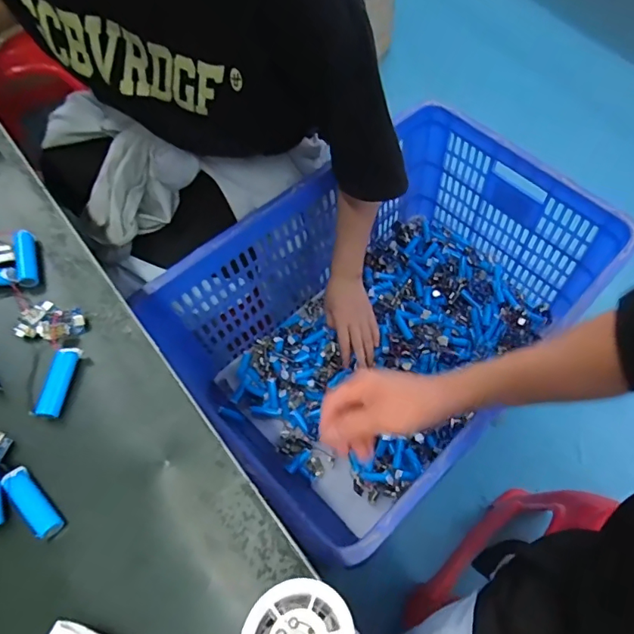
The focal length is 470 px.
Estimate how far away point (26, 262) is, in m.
0.393
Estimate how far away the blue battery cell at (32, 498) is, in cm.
31.2
